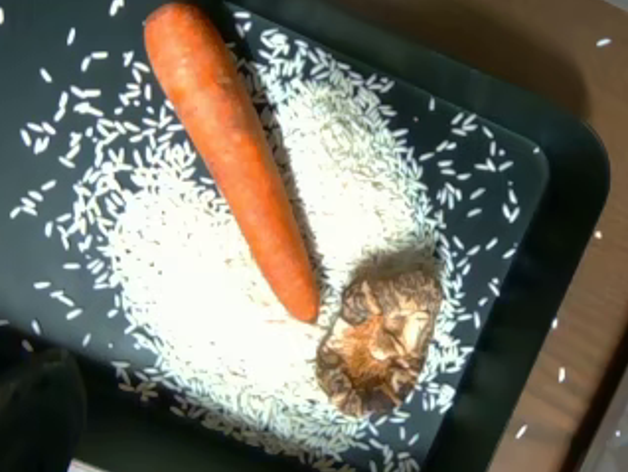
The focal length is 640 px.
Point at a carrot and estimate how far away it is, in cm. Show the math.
Position in the image: (188, 54)
Endpoints: (162, 9), (317, 295)
Size in pixels = sqrt((317 - 162)^2 + (295 - 9)^2) = 325 px
Real size: about 12.6 cm
Distance from the camera = focal length * real size / size in pixels = 640 * 12.6 / 325 = 24.8 cm
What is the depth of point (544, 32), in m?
0.283
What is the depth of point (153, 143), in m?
0.263
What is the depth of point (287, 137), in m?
0.268
